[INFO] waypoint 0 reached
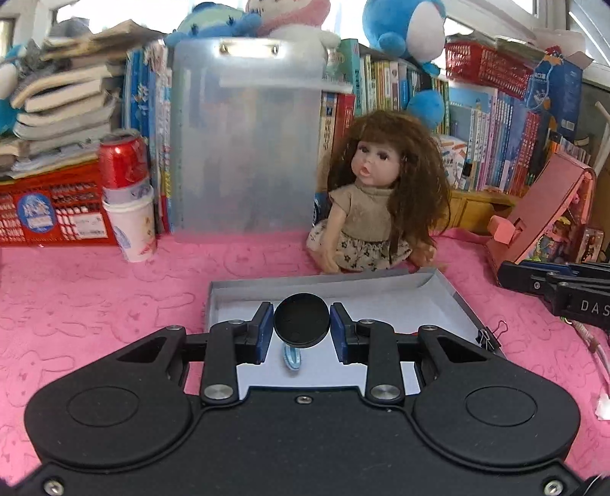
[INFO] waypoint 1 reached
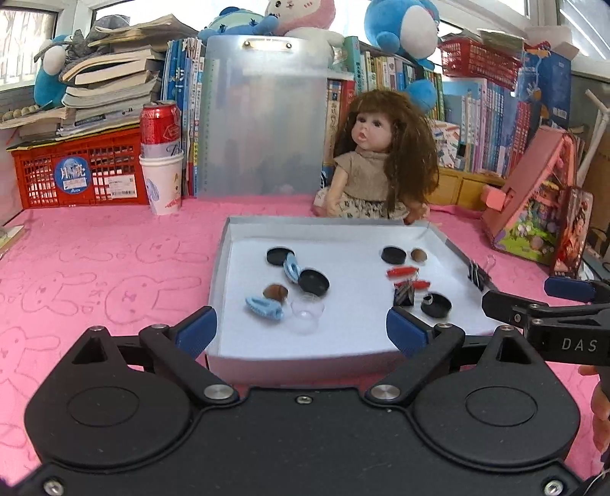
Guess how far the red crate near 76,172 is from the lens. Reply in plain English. From where the picture was taken, the red crate near 76,172 is about 42.0 centimeters away.
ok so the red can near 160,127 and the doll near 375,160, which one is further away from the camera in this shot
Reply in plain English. Of the red can near 160,127 and the doll near 375,160, the more remote from the camera is the doll.
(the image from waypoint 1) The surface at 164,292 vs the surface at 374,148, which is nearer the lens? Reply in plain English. The nearer to the camera, of the surface at 164,292 and the surface at 374,148, is the surface at 164,292.
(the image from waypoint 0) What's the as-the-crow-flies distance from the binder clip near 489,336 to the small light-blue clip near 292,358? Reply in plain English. Going straight from the binder clip near 489,336 to the small light-blue clip near 292,358 covers 22.5 centimeters.
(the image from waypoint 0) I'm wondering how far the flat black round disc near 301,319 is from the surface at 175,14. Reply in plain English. The segment joining the surface at 175,14 and the flat black round disc near 301,319 has a length of 63.3 centimeters.
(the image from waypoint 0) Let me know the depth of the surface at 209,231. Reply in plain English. The depth of the surface at 209,231 is 43.4 centimeters.
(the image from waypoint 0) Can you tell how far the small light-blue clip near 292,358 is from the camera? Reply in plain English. In camera coordinates, the small light-blue clip near 292,358 has a depth of 26.0 centimeters.
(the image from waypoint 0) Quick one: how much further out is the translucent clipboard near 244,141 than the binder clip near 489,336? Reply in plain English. With the binder clip near 489,336 set to zero depth, the translucent clipboard near 244,141 sits at 13.8 centimeters.
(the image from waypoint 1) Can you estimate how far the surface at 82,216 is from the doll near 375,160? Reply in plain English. The distance from the doll near 375,160 to the surface at 82,216 is 52.7 centimeters.
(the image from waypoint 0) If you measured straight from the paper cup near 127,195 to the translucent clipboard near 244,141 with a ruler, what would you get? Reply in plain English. Straight-line distance, the paper cup near 127,195 to the translucent clipboard near 244,141: 18.7 centimeters.
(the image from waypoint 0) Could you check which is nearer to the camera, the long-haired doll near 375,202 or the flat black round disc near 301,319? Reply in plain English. Between the long-haired doll near 375,202 and the flat black round disc near 301,319, the one that comes first in depth is the flat black round disc.
